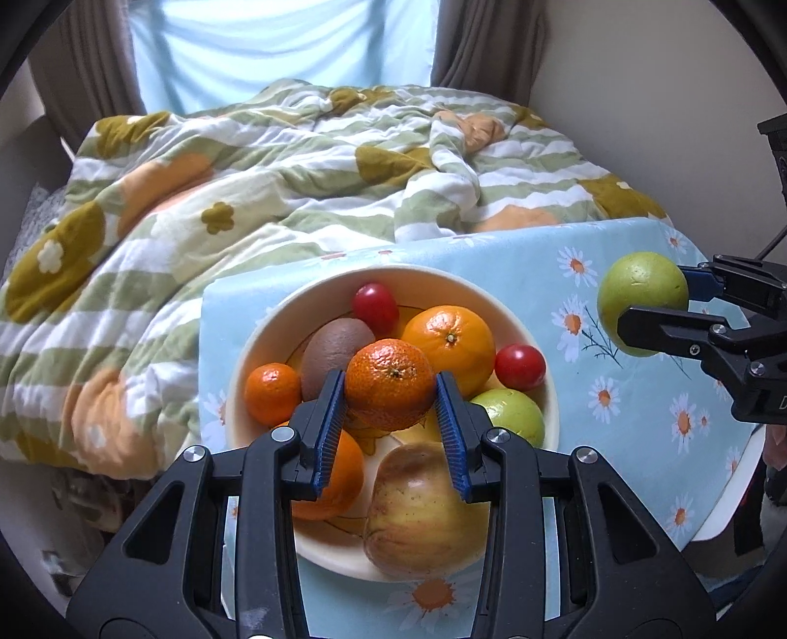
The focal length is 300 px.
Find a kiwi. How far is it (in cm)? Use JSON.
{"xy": [332, 347], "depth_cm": 16.8}
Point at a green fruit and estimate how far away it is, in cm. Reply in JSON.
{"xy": [512, 411], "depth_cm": 14.0}
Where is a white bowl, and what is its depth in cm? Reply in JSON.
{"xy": [329, 546], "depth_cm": 12.0}
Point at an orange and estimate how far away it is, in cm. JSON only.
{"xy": [457, 342], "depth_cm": 16.0}
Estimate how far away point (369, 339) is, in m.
0.18
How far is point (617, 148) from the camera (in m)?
0.75
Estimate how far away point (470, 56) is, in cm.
95.3
